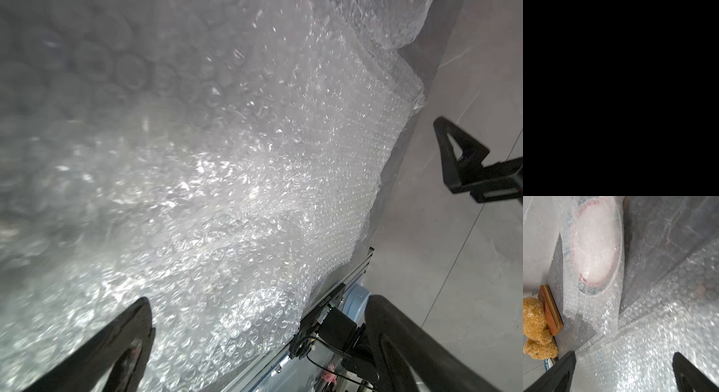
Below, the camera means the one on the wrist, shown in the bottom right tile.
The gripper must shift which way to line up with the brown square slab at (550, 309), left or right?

left

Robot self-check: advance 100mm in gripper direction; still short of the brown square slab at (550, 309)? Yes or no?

yes

